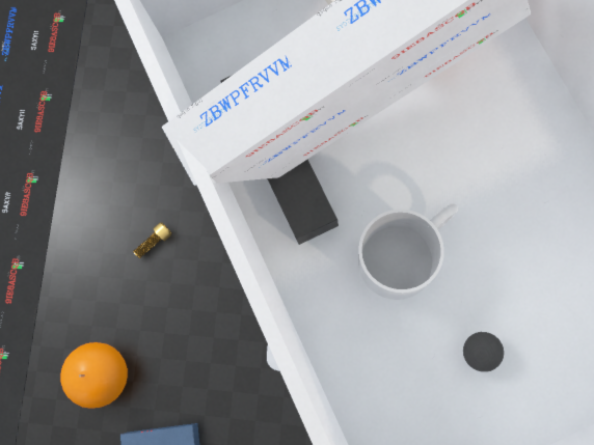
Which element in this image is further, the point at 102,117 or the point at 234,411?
the point at 102,117

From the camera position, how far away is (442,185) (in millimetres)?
779

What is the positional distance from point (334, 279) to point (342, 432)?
0.508ft

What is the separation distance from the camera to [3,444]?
1660 millimetres

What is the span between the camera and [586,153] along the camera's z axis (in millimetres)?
774

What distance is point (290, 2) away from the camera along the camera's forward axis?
832 mm

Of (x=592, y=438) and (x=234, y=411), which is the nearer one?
(x=592, y=438)

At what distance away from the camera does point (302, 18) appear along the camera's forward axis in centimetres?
82.7

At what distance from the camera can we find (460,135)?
2.584 ft

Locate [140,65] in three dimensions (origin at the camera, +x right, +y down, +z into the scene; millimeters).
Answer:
(-181, -181, 835)

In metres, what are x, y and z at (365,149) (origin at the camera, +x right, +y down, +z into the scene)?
(0.074, -0.079, 0.793)

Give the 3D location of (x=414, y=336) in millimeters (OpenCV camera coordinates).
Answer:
(122, 118, 752)

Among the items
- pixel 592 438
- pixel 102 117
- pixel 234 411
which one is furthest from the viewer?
pixel 102 117

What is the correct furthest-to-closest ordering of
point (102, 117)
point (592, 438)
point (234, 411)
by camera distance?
1. point (102, 117)
2. point (234, 411)
3. point (592, 438)

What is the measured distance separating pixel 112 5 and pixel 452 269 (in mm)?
496

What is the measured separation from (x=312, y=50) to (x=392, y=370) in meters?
0.361

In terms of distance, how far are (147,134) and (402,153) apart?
0.286 meters

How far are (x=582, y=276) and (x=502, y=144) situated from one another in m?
0.160

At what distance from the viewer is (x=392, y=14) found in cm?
51.4

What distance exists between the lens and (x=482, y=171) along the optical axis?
77.8 cm

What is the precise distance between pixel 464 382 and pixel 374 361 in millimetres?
93

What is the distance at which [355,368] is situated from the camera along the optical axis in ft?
2.462
